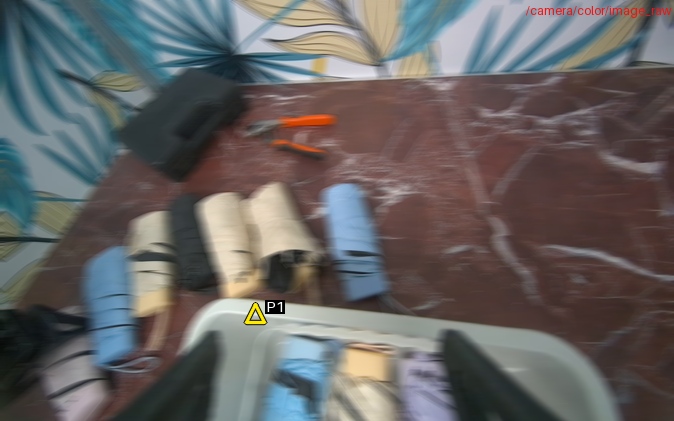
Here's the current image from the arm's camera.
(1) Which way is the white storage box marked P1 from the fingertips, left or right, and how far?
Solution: Left: 64 millimeters
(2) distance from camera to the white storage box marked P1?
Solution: 197 millimeters
